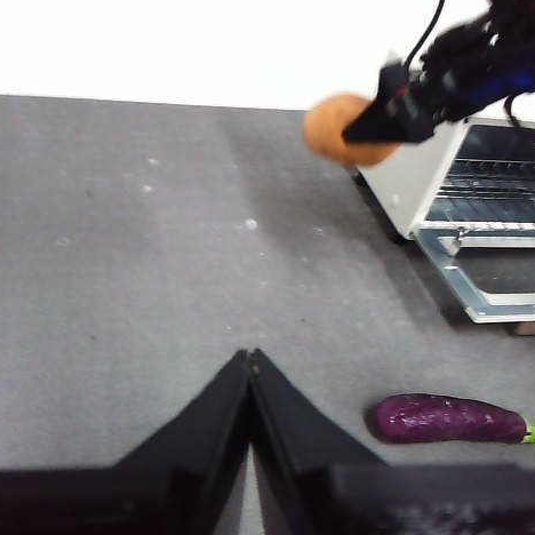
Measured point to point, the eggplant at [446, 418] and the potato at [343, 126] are 27.8cm apart.
